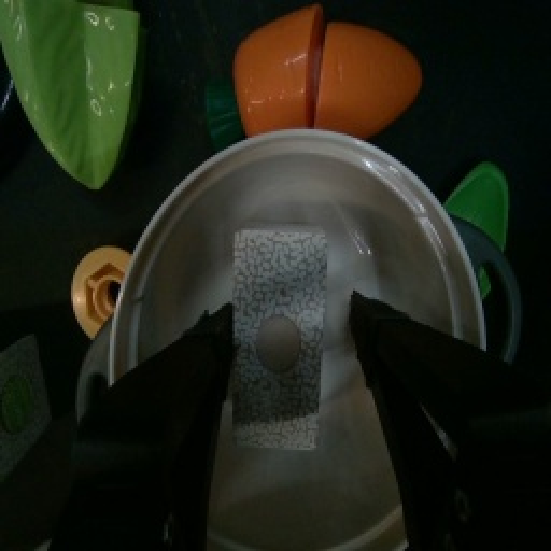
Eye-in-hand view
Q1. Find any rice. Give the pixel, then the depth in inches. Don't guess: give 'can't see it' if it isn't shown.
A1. can't see it

Q2. Tell me the distance from the viewpoint to the orange toy at 328,72. Don't guess: give 'can't see it' if it isn't shown.
A2. 4.1 in.

Q3. Given the point at 214,104 and the point at 177,158, return the one closer to the camera.
A3. The point at 214,104.

Q4. How far into the scene is the point at 63,336, counting from the camera?
A4. 6.2 in.

Q5. Quick one: depth of the green leaf at 80,91? Don't guess: give 'can't see it' if it isn't shown.
A5. 4.4 in.

